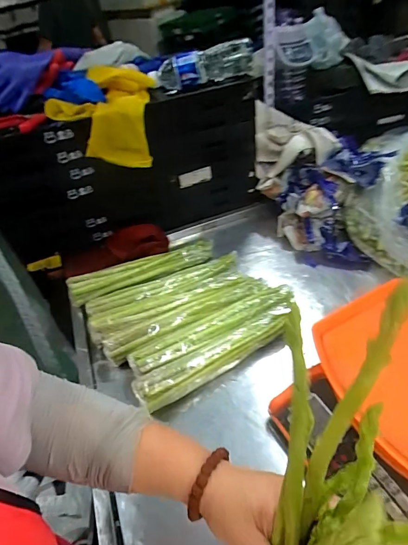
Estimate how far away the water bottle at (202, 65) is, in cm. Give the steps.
Edge pixels: (152, 77), (253, 55)
Actual size ≈ 21.9 cm
Apparent size = √((253 - 152)² + (77 - 55)²) = 103 px
Focal length ≈ 360 px
Distance = focal length × actual size / apparent size = 360 × 21.9 / 103 = 76.5 cm
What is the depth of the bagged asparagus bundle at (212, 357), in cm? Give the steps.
Edge pixels: (134, 395), (293, 296)
Actual size ≈ 32.8 cm
Apparent size = √((293 - 134)² + (395 - 296)²) = 187 px
Distance = focal length × actual size / apparent size = 360 × 32.8 / 187 = 63.1 cm
